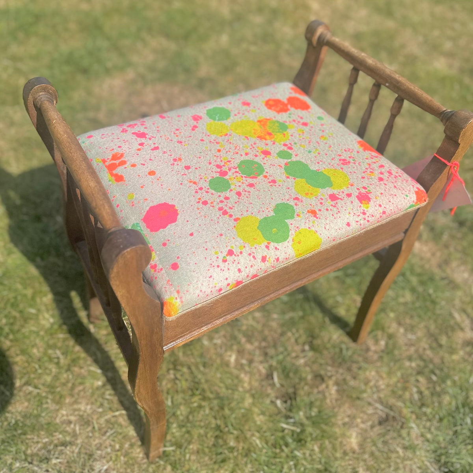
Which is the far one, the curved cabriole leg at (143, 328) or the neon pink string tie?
the neon pink string tie

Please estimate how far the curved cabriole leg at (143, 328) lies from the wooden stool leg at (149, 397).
~0.202 metres

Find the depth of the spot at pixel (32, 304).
~1.617 metres

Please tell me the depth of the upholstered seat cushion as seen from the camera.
~1.195 metres

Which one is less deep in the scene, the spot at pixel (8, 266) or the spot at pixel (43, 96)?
the spot at pixel (43, 96)

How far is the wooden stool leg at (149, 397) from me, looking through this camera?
~1.192 metres

